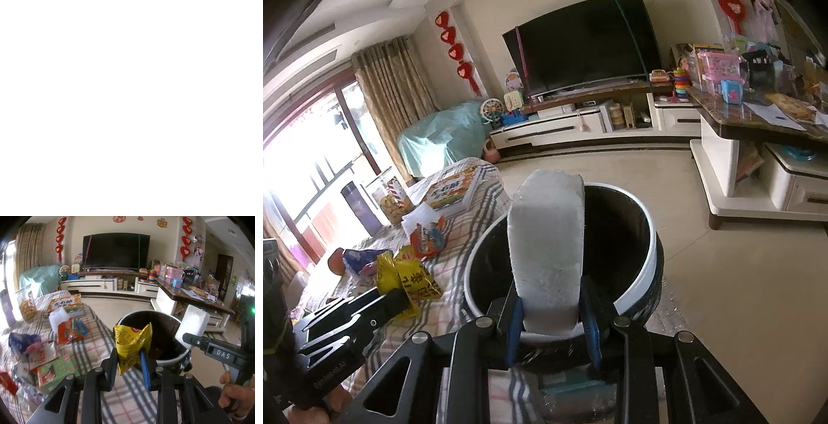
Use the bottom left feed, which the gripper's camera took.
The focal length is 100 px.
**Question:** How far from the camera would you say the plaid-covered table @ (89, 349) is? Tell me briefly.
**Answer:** The camera depth at the plaid-covered table @ (89, 349) is 204 millimeters.

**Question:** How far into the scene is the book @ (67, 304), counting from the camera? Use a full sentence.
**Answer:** The z-distance from the camera to the book @ (67, 304) is 330 millimeters.

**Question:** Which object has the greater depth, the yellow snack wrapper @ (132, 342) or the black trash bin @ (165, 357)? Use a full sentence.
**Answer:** In this photo, of the yellow snack wrapper @ (132, 342) and the black trash bin @ (165, 357), the more distant one is the black trash bin.

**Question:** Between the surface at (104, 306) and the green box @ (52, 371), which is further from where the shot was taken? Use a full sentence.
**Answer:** Of the green box @ (52, 371) and the surface at (104, 306), the one farther from the camera is the surface at (104, 306).

